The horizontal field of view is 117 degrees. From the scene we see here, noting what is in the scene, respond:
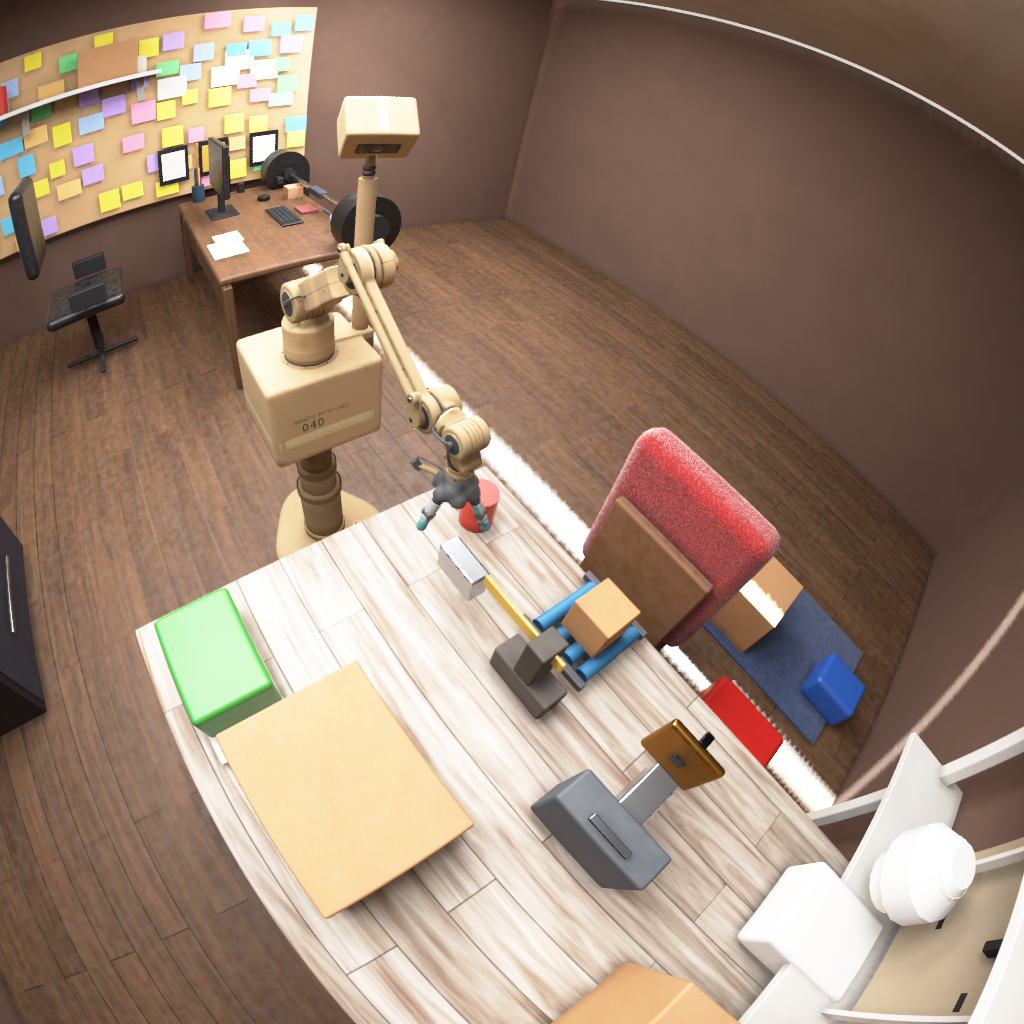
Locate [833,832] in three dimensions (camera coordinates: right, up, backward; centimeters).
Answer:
(142.9, -142.4, -158.4)

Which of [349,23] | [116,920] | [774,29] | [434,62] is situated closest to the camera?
[116,920]

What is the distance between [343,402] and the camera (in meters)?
1.371

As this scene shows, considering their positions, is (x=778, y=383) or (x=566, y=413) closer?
(x=566, y=413)

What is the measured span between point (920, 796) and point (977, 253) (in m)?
3.581

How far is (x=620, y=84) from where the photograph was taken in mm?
3609

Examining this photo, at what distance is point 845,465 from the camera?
12.014ft

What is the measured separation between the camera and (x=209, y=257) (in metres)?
2.337

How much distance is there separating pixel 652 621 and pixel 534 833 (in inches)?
31.58

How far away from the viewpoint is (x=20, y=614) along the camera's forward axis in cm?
144.7

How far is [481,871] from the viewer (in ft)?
3.053

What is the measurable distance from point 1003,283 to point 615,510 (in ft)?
11.787

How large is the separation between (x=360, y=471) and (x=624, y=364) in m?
2.280

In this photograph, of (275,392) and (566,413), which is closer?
(275,392)

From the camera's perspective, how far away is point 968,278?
2264mm

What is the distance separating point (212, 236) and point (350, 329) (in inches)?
88.03

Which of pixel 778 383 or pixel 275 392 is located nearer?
pixel 275 392

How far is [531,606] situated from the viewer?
4.629 ft

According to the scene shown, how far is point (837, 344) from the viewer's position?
337.9cm

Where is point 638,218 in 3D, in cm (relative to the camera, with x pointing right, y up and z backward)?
(126.2, 292.7, -430.5)

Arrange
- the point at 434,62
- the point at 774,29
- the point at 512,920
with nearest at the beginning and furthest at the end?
the point at 512,920
the point at 774,29
the point at 434,62

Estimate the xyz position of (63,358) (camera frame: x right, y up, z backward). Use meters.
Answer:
(-3.447, 1.180, -2.632)

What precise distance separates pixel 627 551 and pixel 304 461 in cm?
111.9
